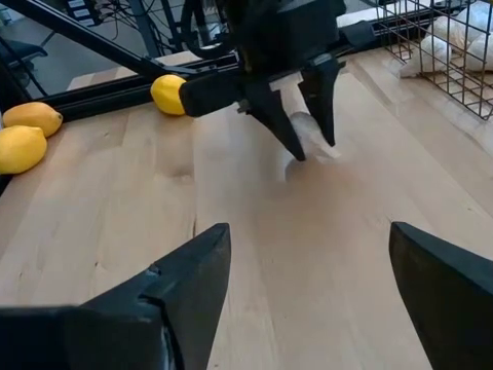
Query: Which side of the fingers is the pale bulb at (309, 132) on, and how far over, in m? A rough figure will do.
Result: Right: 0.02 m.
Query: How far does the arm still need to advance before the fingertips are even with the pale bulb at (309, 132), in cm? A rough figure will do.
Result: 23 cm.
